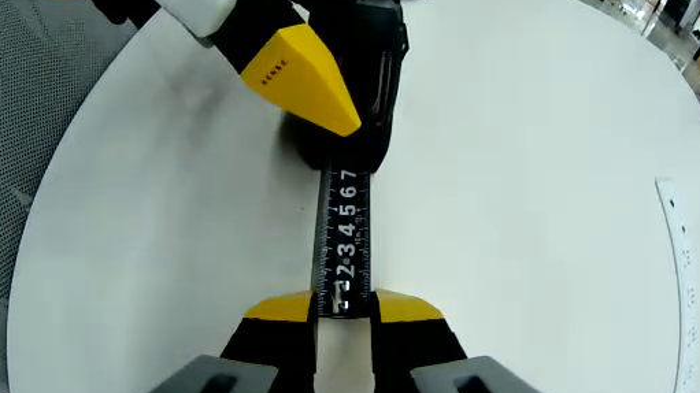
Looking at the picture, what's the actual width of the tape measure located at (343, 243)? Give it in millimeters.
My estimate is 23 millimeters.
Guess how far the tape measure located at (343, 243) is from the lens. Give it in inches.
4.6 inches.
